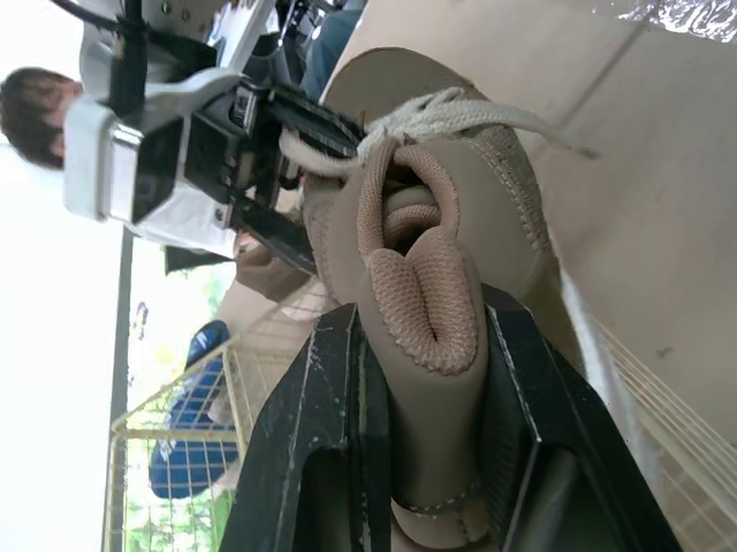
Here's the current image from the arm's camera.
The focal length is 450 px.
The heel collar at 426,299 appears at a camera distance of 7.4 centimeters.
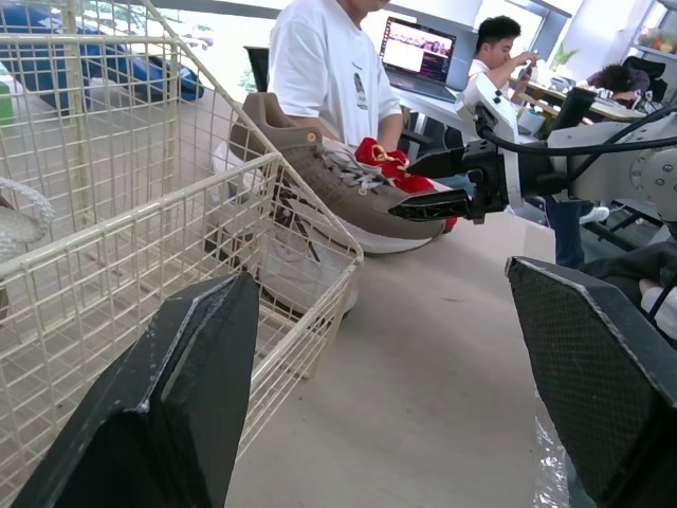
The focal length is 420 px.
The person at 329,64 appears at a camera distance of 100.1 centimeters.
